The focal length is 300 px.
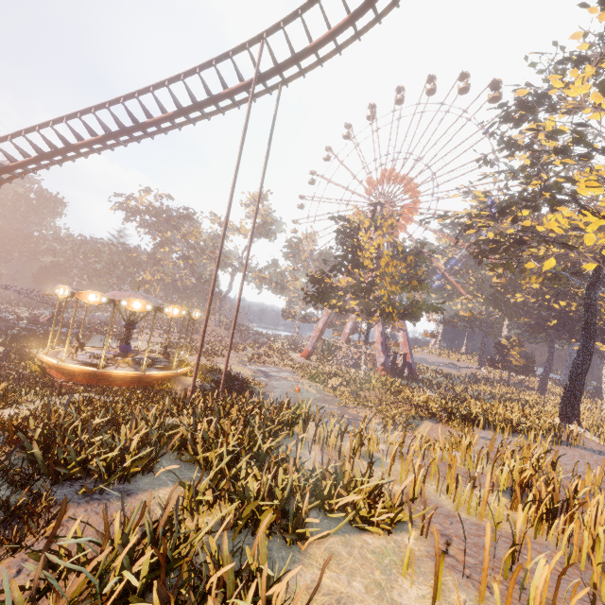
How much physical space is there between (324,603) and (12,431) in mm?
7405

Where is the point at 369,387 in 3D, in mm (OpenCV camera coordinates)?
(6293, 7989, 28562)

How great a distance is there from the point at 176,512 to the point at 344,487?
390 cm

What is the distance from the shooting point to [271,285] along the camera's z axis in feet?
237

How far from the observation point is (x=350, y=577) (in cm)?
506

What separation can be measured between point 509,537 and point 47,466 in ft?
35.0

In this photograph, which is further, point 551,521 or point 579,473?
point 579,473

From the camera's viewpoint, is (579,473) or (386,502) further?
(579,473)

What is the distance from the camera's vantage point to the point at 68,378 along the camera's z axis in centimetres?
1526

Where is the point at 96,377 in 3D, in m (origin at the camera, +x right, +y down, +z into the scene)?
(-10.29, 3.76, 15.13)

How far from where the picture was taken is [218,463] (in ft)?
22.7

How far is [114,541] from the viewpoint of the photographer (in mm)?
4473

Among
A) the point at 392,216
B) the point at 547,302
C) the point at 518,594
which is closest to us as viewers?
the point at 518,594

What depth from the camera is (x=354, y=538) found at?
6047 mm

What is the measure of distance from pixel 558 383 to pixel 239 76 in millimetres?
77077

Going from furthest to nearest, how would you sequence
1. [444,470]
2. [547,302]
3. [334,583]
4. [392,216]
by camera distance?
[547,302], [392,216], [444,470], [334,583]

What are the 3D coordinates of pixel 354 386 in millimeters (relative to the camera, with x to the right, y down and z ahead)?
(5217, 8318, 30078)

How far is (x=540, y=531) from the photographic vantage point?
7.74 m

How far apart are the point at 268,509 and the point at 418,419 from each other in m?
16.6

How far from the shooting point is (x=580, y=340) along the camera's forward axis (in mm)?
22938

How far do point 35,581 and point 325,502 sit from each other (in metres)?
5.22

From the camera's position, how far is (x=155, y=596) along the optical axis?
385cm

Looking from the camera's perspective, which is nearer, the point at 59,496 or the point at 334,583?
the point at 334,583
